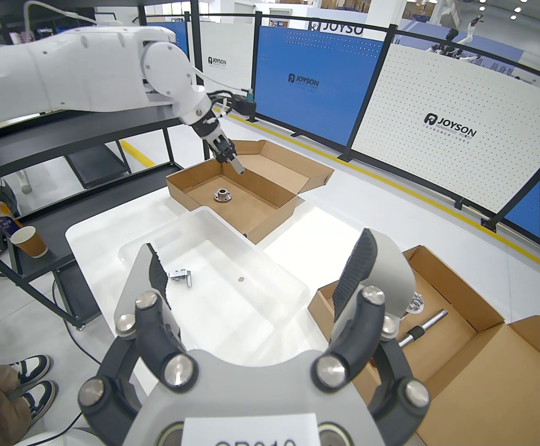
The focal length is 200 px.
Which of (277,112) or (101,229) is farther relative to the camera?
(277,112)

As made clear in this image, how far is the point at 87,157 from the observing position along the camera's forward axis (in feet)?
5.620

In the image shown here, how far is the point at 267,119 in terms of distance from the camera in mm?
2349

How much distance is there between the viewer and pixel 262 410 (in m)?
0.049

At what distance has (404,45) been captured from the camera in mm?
1358

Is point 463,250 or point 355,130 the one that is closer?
point 463,250

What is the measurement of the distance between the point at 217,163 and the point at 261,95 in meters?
1.979

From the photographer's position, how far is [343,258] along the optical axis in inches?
18.55

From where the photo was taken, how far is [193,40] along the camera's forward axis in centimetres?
62.9

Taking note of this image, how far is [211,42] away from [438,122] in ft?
8.447

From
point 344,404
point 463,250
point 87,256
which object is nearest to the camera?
point 344,404

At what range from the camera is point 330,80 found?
1.751m

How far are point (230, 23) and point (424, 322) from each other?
117.59 inches

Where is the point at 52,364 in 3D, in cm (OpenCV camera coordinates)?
(-87.3, 60.7, 75.2)

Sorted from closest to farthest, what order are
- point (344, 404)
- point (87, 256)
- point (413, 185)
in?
point (344, 404), point (87, 256), point (413, 185)

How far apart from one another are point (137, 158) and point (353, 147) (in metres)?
2.046

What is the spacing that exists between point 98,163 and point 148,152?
1.430ft

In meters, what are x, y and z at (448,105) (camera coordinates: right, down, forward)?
(1.318, -0.797, 1.326)

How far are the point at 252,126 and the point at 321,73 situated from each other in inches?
37.60

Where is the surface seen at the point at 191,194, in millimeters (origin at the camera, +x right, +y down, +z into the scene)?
(-219, -68, 612)

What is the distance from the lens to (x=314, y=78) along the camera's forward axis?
1825mm

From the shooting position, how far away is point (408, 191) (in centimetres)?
170.9

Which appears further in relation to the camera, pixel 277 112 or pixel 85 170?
pixel 277 112
